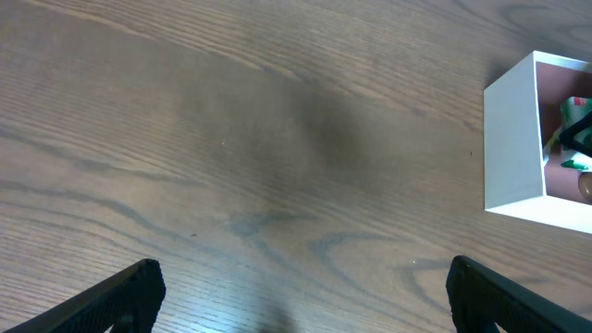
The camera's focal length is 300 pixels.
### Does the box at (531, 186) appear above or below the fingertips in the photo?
above

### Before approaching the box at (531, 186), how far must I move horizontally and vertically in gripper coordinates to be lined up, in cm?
right 25.3, down 8.9

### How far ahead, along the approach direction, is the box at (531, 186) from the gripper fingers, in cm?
21.2

